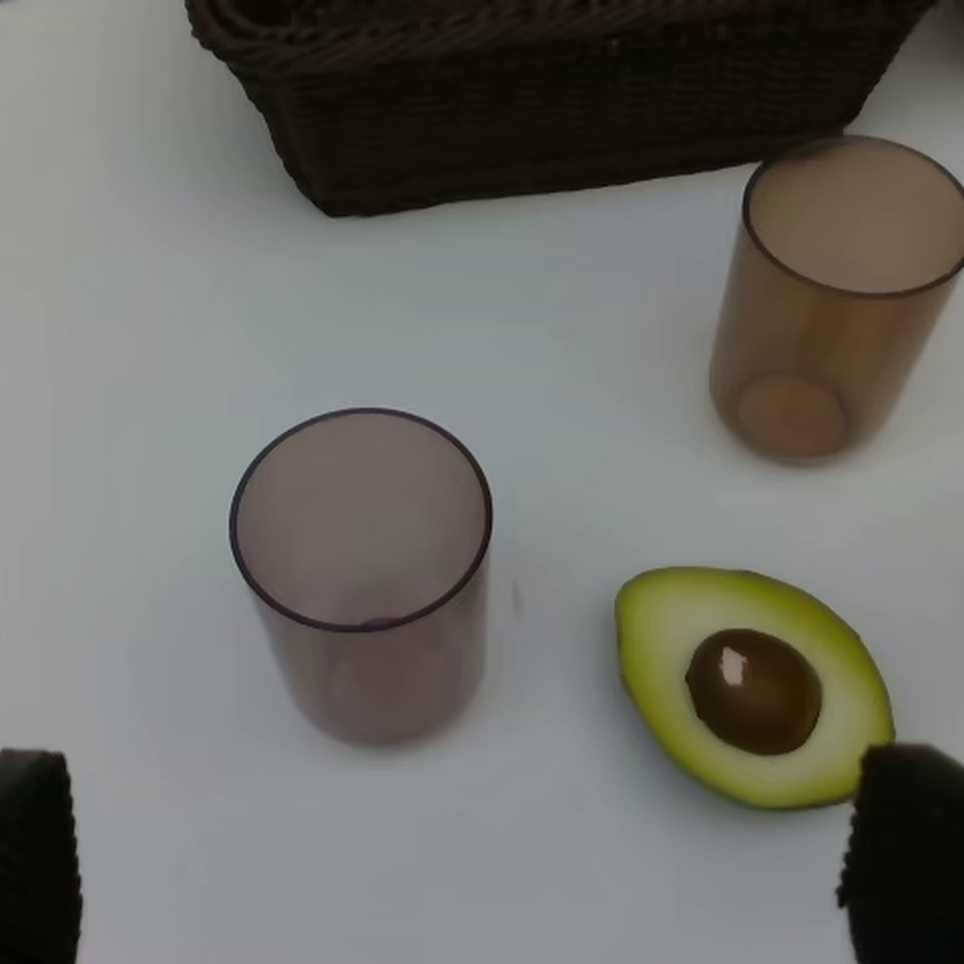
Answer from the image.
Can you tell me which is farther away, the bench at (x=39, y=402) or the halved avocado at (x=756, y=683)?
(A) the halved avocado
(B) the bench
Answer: (B)
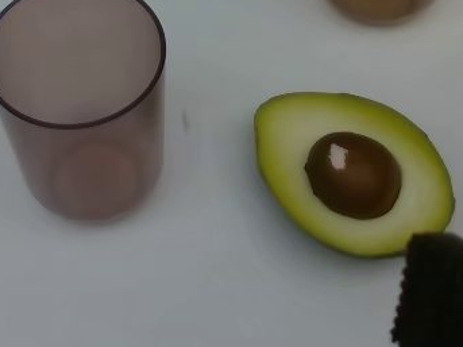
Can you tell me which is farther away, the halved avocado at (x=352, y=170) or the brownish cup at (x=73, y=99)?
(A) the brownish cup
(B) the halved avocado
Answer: (A)
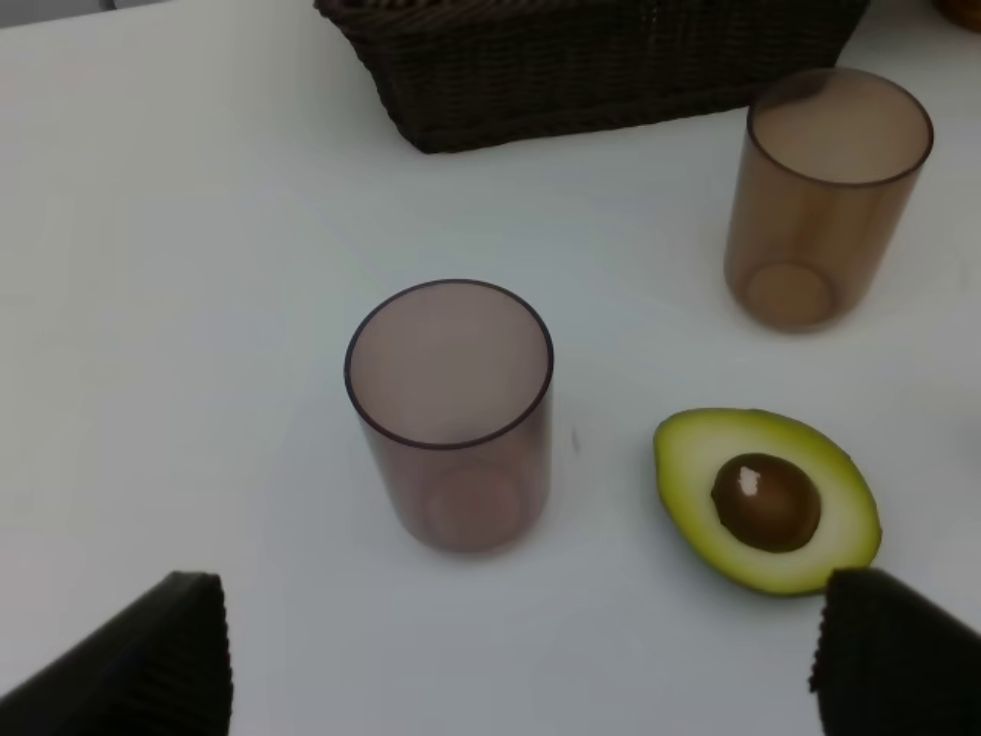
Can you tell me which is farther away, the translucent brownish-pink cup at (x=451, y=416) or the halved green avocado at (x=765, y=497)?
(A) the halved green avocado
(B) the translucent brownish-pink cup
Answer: (B)
